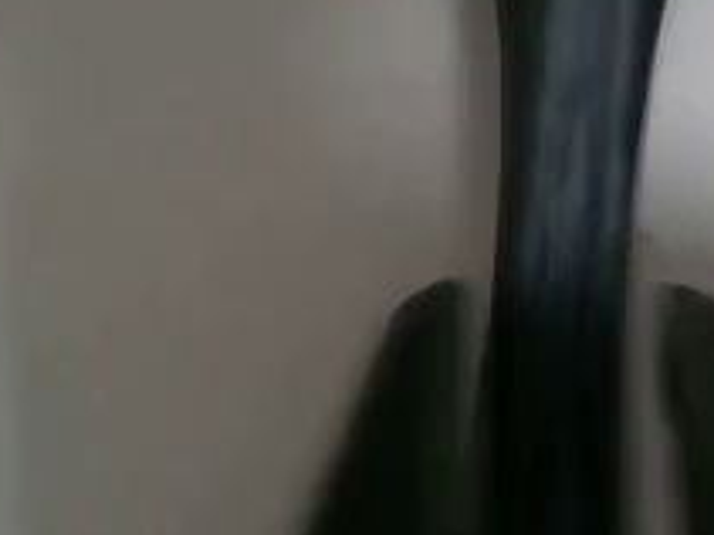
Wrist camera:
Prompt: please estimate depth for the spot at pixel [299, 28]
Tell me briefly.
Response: The camera sees the spot at pixel [299, 28] at a depth of 15.8 centimeters.

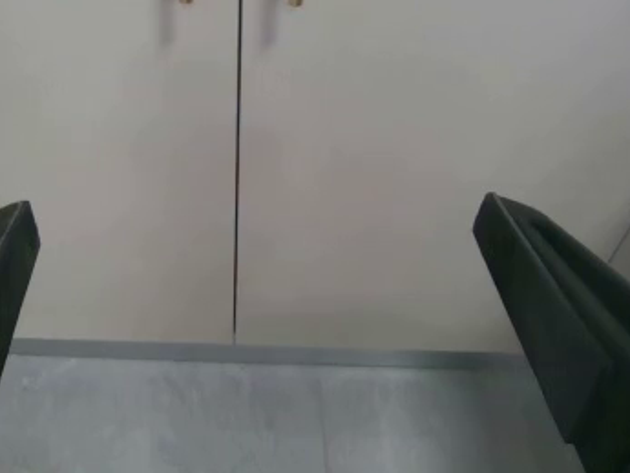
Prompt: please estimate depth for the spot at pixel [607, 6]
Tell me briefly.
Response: The camera sees the spot at pixel [607, 6] at a depth of 50.7 centimeters.

